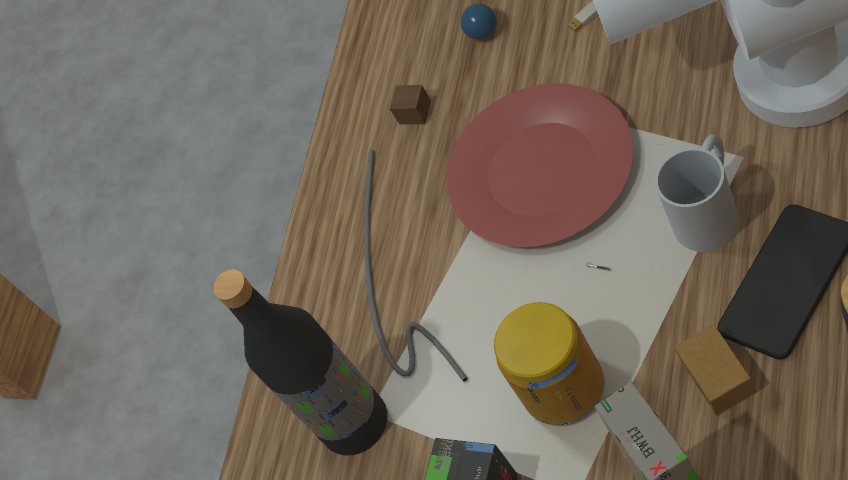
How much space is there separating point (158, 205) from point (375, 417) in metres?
1.59

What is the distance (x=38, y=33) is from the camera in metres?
3.45

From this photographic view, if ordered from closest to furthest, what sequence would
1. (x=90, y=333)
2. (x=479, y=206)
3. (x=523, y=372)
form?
(x=523, y=372), (x=479, y=206), (x=90, y=333)

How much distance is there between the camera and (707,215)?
1.52 metres

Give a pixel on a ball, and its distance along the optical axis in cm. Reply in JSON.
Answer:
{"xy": [478, 21], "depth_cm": 178.7}

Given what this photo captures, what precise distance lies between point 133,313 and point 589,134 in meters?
1.48

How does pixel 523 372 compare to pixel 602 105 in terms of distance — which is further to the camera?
pixel 602 105

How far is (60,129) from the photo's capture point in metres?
3.27

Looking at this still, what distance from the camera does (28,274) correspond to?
3093mm

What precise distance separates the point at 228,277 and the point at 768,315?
0.53 metres

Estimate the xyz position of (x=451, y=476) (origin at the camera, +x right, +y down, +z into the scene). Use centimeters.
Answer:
(2.6, 22.2, 146.2)

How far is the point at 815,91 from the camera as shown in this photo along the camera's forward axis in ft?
5.22

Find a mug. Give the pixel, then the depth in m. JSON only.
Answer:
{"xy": [694, 185], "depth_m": 1.592}

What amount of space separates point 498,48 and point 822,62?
0.40 meters

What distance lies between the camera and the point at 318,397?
4.890 feet

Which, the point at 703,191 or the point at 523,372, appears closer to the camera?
the point at 523,372

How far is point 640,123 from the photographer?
5.531 ft

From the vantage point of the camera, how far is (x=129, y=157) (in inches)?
124.49

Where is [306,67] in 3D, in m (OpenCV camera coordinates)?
(-0.236, -0.346, 3.123)
